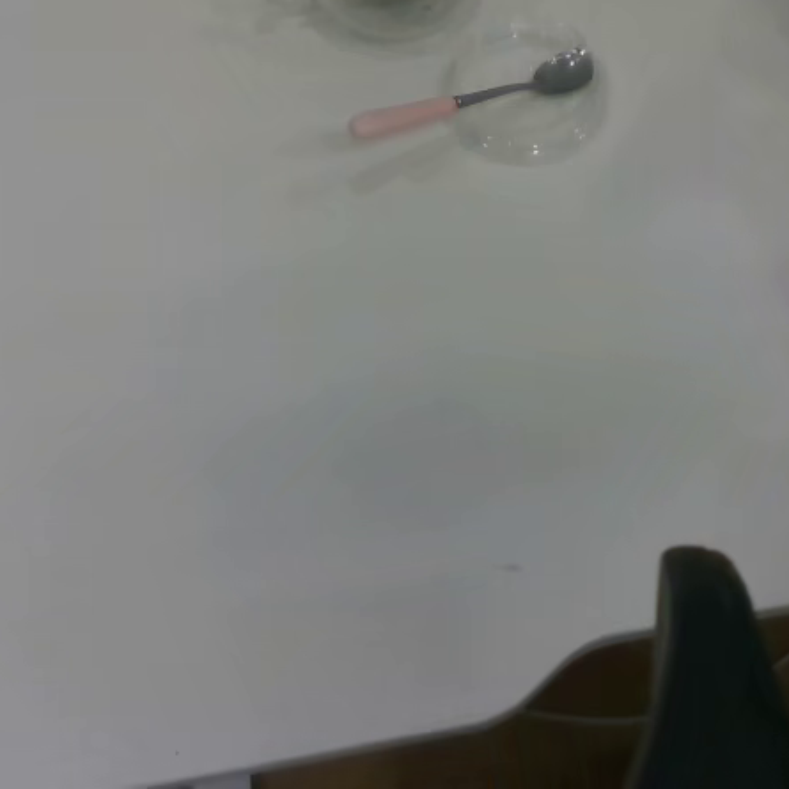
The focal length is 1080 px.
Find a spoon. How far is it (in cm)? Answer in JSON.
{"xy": [564, 71], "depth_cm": 57.4}
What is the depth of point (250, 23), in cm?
59.5
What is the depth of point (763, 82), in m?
0.576
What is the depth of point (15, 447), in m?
0.491
